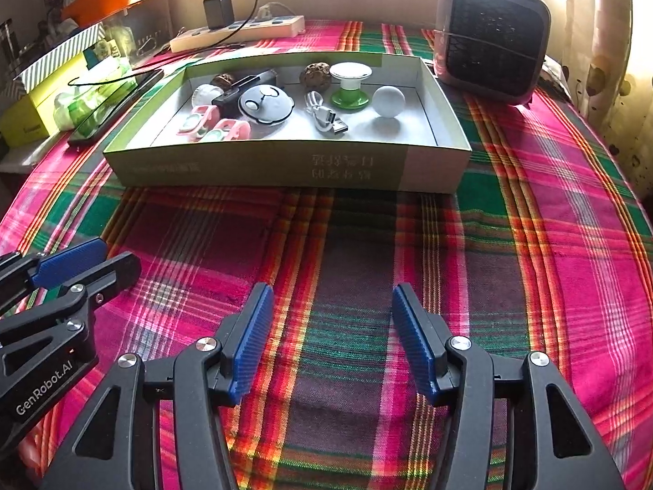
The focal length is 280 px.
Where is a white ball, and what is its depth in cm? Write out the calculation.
Position in the image: (388, 100)
Edge pixels: (376, 89), (400, 113)
Size in the image = sqrt((400 - 376)^2 + (113 - 89)^2) = 34 px
Actual size: about 2.6 cm
Depth = focal length * actual size / size in the image = 280 * 2.6 / 34 = 21.4 cm
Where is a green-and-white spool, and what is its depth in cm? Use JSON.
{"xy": [350, 84], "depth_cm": 20.6}
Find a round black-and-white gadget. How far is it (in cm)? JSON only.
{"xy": [266, 107], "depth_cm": 20.1}
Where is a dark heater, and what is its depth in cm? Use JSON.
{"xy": [491, 36], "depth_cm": 19.0}
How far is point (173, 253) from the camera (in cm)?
14.2
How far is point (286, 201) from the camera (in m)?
0.163
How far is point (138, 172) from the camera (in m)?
0.162
